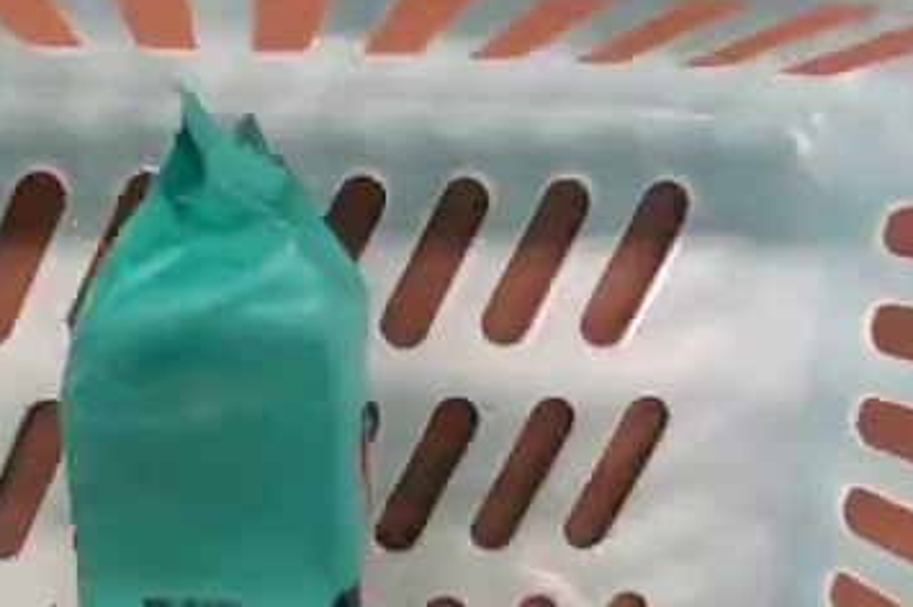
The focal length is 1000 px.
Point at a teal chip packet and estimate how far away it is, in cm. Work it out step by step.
Pixel: (214, 376)
Opposite edges: (78, 553), (360, 558)
Apparent size = √((360 - 78)² + (558 - 553)²) = 282 px
Real size ≈ 2.9 cm
Depth = focal length · real size / apparent size = 1000 · 2.9 / 282 = 10.3 cm
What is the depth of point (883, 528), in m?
0.199
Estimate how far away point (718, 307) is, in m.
0.218
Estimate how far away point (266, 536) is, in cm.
10.1
